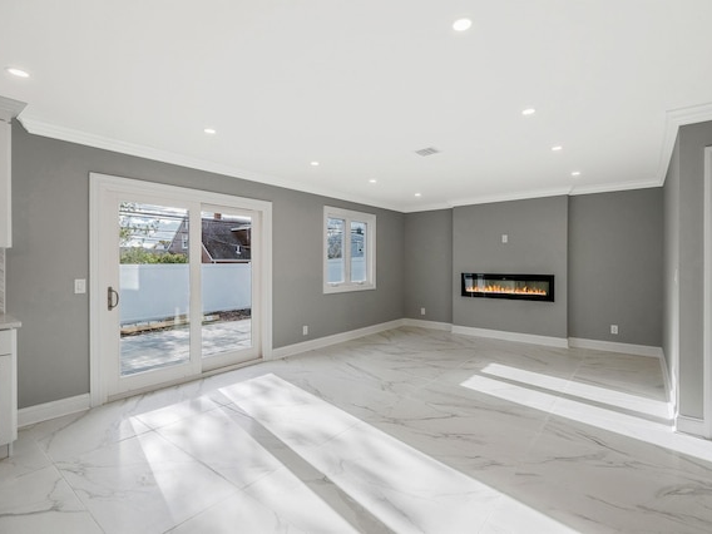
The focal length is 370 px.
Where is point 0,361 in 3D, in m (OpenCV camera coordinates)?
(-2.43, 0.65, 2.58)

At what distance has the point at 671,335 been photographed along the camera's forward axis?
151 inches

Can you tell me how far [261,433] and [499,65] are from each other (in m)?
3.11

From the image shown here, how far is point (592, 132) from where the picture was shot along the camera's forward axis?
3295mm

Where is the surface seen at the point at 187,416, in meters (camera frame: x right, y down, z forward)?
(-1.48, 1.32, 3.28)

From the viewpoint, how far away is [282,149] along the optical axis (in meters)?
3.89

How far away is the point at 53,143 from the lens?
3.33 meters

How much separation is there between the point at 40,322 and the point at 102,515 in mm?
2024

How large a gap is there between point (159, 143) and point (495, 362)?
187 inches

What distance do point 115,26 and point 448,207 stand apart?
20.0 feet

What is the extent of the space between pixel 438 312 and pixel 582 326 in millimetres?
2513

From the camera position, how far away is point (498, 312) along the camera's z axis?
645 cm

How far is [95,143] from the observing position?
3.54 m

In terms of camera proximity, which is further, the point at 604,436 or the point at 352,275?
the point at 352,275

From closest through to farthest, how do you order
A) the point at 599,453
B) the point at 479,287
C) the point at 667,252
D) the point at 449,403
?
the point at 599,453 → the point at 449,403 → the point at 667,252 → the point at 479,287

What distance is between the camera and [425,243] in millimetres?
7568

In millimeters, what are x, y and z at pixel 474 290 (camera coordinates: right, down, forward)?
(2157, 421, 6652)

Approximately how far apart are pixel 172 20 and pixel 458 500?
2.99 metres

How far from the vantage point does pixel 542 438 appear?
2857 mm

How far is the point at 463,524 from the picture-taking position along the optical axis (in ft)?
6.28

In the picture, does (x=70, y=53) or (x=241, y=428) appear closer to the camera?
(x=70, y=53)

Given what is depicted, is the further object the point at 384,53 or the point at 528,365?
the point at 528,365

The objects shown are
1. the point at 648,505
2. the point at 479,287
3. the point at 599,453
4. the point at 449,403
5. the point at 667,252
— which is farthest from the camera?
the point at 479,287
